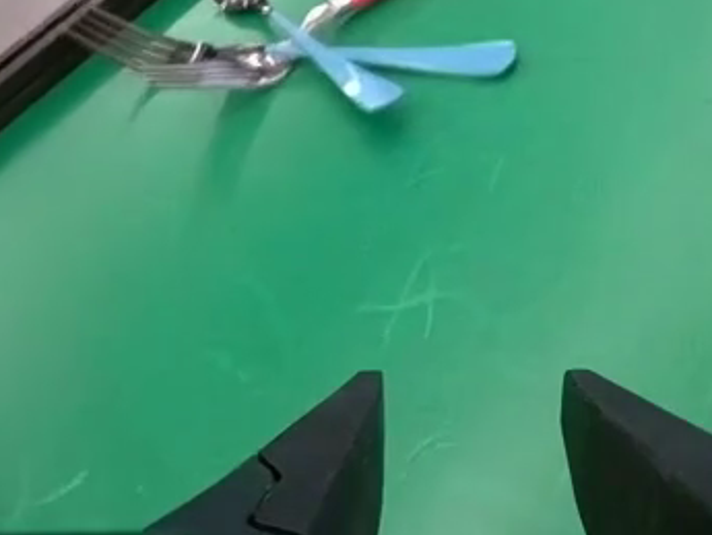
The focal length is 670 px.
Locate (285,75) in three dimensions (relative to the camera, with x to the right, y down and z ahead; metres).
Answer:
(-0.031, -0.086, 0.307)

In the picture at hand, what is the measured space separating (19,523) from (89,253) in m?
0.105

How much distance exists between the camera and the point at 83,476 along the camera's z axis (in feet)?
0.717

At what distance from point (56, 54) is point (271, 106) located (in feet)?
0.410

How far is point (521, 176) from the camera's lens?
242mm

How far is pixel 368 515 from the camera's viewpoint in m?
0.088

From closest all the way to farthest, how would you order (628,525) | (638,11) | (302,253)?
(628,525) < (302,253) < (638,11)

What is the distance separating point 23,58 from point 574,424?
33.0cm

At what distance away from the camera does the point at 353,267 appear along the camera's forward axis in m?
0.238

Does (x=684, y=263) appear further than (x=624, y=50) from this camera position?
No

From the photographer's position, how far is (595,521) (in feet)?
0.290

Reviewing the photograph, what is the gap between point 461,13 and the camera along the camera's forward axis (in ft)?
0.995

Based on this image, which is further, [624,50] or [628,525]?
[624,50]

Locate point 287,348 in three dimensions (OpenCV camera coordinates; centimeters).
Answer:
(-2.2, 2.7, 22.6)

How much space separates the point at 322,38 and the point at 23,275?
165 mm

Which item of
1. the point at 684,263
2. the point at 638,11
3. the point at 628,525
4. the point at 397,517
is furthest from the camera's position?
the point at 638,11

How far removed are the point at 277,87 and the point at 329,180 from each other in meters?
0.066

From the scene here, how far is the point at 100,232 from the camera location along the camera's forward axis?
0.281m

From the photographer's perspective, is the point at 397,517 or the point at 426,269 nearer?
the point at 397,517

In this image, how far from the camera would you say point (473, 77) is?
0.910 feet

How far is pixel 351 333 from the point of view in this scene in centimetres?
22.3

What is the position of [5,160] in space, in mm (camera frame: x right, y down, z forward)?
(-161, -49, 323)

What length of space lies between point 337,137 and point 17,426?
0.518ft
